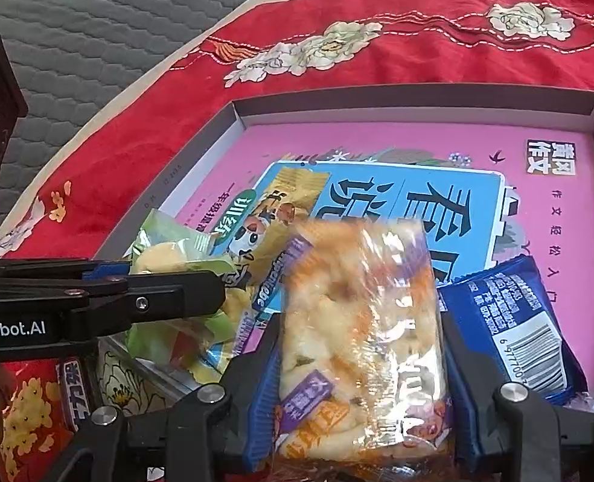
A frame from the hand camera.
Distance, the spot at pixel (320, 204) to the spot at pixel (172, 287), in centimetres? 11.3
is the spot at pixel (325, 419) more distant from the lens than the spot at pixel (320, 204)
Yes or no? No.
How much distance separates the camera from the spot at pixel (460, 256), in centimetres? 16.4
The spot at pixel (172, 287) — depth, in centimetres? 13.9
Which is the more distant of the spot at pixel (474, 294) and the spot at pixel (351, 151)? spot at pixel (351, 151)
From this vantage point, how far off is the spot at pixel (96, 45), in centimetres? 61.8
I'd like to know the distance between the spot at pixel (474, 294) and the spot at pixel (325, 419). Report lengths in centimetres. 7.5
